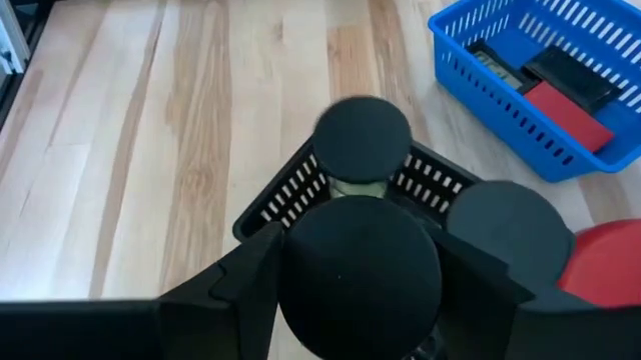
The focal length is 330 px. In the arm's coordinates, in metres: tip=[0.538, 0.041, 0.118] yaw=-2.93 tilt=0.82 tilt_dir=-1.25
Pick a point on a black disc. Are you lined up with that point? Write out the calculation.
Black disc: pixel (362, 270)
Going straight down, the gripper lands at: (352, 237)
Offset right in the picture ~ 0.003 m
Offset up in the picture ~ -0.015 m
Picture right, in the arm's axes = (cos(yaw), sin(yaw)) = (cos(-2.93), sin(-2.93)) = (-0.978, -0.210)
Picture up, in the arm's axes = (-sin(yaw), cos(yaw)) = (0.210, -0.978)
Move = offset right * picture right + offset up * picture up = 0.003 * (-0.978, -0.210) + (-0.015) * (0.210, -0.978) = (-0.006, 0.014) m
Target = tip + move = (0.538, 0.041) + (-0.006, 0.014) = (0.532, 0.055) m
Distance to move = sqrt((-0.006)**2 + 0.014**2) = 0.015 m
Lined up (within 0.02 m)? 0.015 < 0.02, so yes
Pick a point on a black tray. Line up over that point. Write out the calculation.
Black tray: pixel (290, 190)
Going straight down, the gripper lands at: (352, 237)
Offset right in the picture ~ -0.040 m
Offset up in the picture ~ 0.057 m
Picture right, in the arm's axes = (cos(yaw), sin(yaw)) = (cos(-2.93), sin(-2.93)) = (-0.978, -0.210)
Picture up, in the arm's axes = (-sin(yaw), cos(yaw)) = (0.210, -0.978)
Move = offset right * picture right + offset up * picture up = -0.040 * (-0.978, -0.210) + 0.057 * (0.210, -0.978) = (0.051, -0.047) m
Target = tip + move = (0.538, 0.041) + (0.051, -0.047) = (0.589, -0.006) m
Distance to move = sqrt(0.051**2 + (-0.047)**2) = 0.069 m
Lined up already (within 0.02 m)? 0.069 >= 0.02, so no
